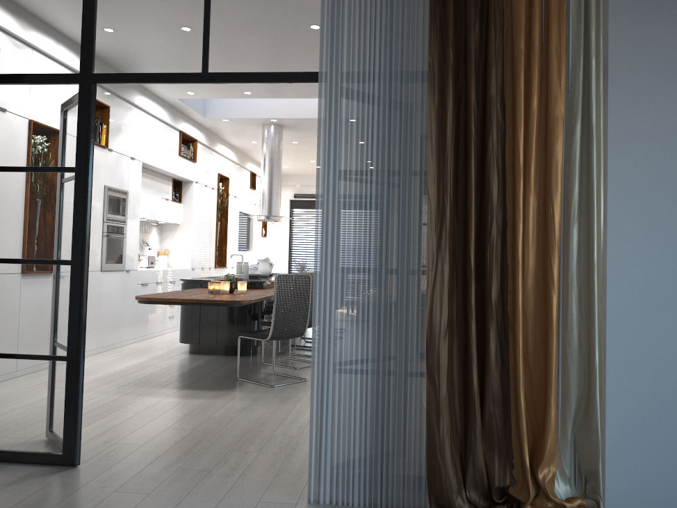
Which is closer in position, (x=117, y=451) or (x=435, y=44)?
(x=435, y=44)

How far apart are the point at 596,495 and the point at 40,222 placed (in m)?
3.12

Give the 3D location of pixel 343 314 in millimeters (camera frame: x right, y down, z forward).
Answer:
(22, 289, 2951)

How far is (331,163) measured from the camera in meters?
2.98

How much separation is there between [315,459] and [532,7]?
93.3 inches

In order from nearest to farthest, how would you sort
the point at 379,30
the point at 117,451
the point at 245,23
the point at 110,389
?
the point at 379,30
the point at 245,23
the point at 117,451
the point at 110,389

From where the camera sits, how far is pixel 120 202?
7.30m

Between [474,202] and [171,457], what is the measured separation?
2247 millimetres

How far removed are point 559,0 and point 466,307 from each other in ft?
4.92

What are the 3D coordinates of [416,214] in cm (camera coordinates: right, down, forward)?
(37, -19, 293)

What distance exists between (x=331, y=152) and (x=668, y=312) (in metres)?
1.74

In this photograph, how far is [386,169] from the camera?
2.95 m

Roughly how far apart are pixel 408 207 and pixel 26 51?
7.69 feet

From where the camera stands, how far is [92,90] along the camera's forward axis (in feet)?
11.1

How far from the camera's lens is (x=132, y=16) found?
3.39 meters

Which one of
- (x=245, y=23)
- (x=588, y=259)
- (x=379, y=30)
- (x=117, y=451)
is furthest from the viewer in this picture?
(x=117, y=451)

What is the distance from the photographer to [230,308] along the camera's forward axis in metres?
7.16

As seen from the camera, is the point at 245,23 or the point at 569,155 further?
the point at 245,23

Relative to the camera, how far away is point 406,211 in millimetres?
2926

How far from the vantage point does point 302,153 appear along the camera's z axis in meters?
12.7

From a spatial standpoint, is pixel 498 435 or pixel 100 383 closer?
pixel 498 435

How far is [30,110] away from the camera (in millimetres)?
3448

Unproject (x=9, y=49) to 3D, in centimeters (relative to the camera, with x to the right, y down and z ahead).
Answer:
(-186, -115, 347)
